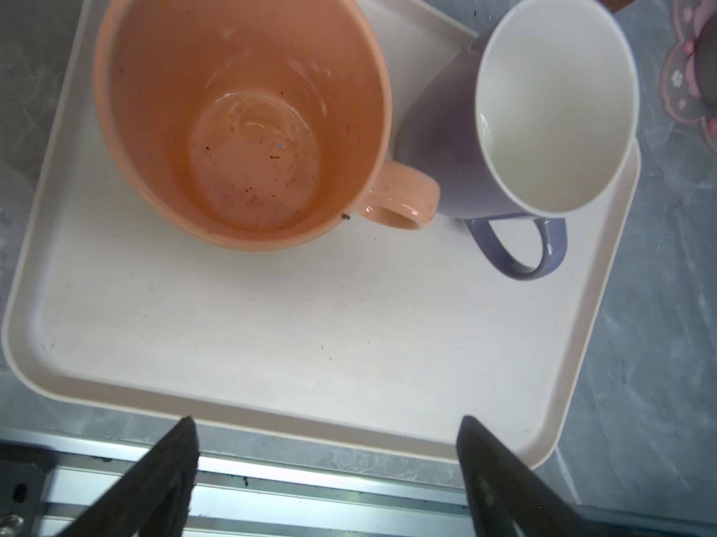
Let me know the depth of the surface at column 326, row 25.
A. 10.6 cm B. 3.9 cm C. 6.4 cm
A
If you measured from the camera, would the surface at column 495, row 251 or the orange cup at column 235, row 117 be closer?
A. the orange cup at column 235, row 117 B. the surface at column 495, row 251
A
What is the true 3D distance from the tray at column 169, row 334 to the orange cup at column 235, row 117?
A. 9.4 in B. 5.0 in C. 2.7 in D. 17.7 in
B
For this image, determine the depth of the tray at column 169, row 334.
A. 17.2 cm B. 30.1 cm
A
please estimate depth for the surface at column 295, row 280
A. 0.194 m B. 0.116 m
A
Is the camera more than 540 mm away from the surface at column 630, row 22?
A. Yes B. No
B
